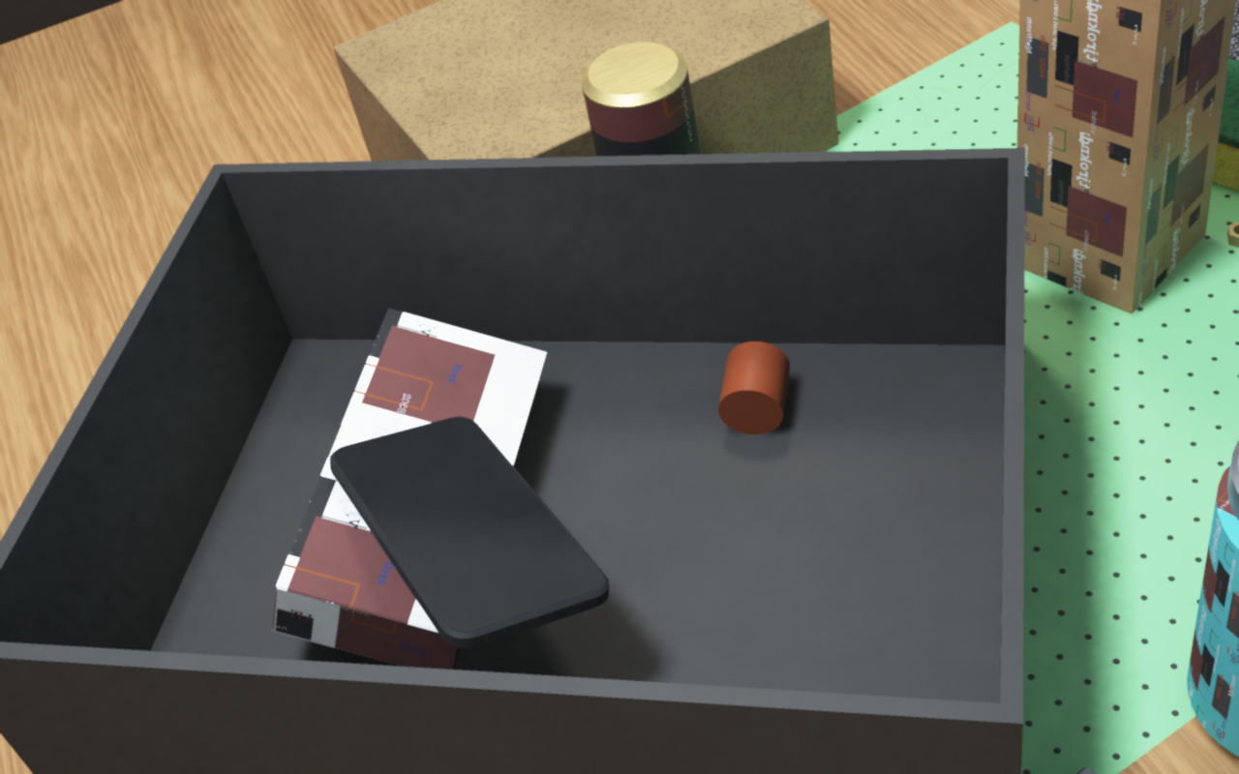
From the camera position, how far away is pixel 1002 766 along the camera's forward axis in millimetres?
520

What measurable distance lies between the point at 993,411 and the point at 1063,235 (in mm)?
103

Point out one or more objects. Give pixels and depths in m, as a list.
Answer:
- cylinder [754,388]: 0.745 m

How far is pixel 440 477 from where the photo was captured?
688mm

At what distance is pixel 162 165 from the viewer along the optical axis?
1.021 meters

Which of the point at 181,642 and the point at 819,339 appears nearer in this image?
the point at 181,642

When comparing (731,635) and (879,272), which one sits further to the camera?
(879,272)

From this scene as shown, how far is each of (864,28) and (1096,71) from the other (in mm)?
314

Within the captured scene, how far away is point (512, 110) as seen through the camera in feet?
2.776

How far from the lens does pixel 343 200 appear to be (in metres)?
0.790

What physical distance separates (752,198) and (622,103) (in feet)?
0.261

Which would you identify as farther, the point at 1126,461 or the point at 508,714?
the point at 1126,461

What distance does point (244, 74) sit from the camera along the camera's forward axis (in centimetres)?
108.4

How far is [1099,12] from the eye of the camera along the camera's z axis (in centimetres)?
68.4

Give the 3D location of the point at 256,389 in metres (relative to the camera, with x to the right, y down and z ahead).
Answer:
(-0.193, 0.001, 0.832)

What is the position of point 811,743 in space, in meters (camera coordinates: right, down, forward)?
(0.065, 0.121, 0.531)

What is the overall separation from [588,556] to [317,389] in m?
0.258

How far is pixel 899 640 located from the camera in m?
0.669
